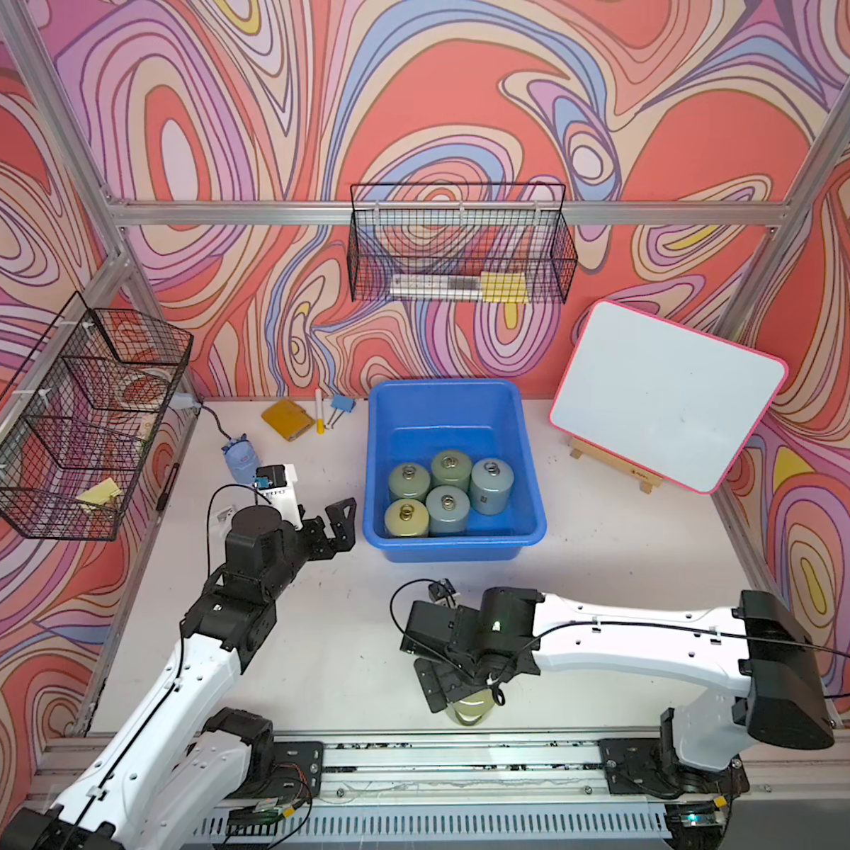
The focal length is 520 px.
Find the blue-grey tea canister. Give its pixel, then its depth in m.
(448, 507), 0.927 m
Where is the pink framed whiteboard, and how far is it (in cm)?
(683, 416), 97.0 cm
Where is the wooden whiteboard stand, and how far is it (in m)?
(579, 448), 1.080 m
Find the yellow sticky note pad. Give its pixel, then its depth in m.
(290, 421), 1.175 m
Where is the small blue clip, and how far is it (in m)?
(341, 403), 1.214 m
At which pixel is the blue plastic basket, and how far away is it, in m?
(408, 421), 1.148 m
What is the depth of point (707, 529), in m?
1.013
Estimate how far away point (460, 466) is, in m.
0.987
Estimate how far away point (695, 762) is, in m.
0.613
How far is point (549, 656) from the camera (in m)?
0.486
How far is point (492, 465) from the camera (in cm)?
97.5
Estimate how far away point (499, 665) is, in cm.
50.2
